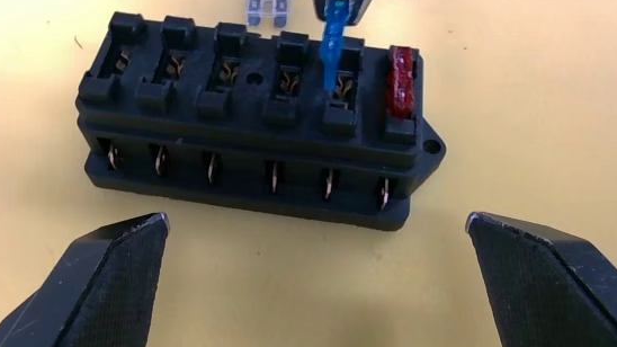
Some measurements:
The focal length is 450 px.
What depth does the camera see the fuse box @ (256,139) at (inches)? The fuse box @ (256,139) sits 4.4 in from the camera.
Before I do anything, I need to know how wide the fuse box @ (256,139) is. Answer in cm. To grasp the fuse box @ (256,139), the gripper must open about 4.9 cm.
